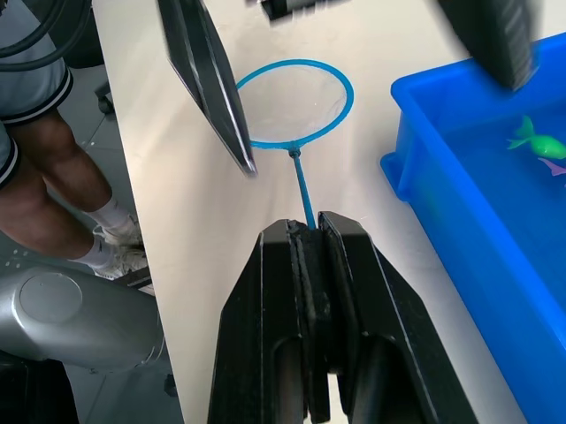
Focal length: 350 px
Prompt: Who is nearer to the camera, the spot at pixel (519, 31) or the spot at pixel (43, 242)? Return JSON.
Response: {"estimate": "spot at pixel (519, 31)"}

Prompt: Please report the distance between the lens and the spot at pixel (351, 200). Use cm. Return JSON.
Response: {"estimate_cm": 26.7}

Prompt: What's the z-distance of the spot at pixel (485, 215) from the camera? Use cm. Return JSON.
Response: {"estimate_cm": 16.2}

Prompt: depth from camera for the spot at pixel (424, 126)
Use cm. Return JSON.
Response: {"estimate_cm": 19.3}

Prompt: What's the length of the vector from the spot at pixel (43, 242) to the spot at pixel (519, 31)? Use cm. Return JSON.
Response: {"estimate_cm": 95.7}

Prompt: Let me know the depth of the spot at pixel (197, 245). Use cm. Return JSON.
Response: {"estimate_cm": 26.9}

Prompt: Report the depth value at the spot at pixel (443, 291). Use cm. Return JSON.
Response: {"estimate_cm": 22.2}

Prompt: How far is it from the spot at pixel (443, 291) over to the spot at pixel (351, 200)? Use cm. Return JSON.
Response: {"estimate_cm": 9.0}

